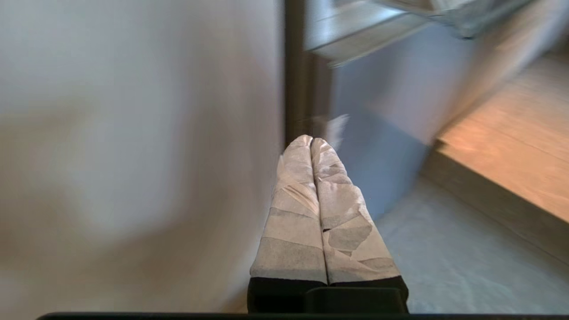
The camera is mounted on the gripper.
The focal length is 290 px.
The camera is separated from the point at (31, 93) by 0.282 m.
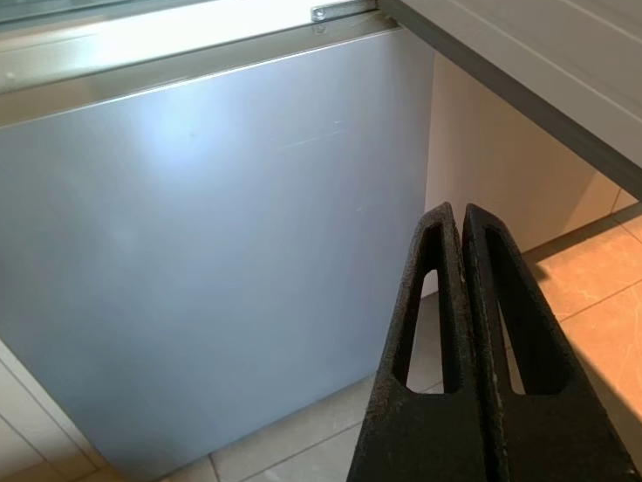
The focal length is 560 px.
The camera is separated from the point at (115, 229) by 0.721 m.
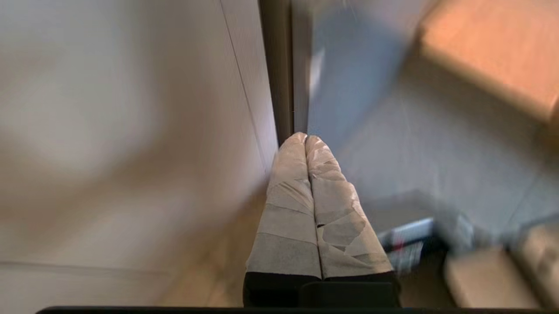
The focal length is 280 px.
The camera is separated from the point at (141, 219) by 0.585 m.
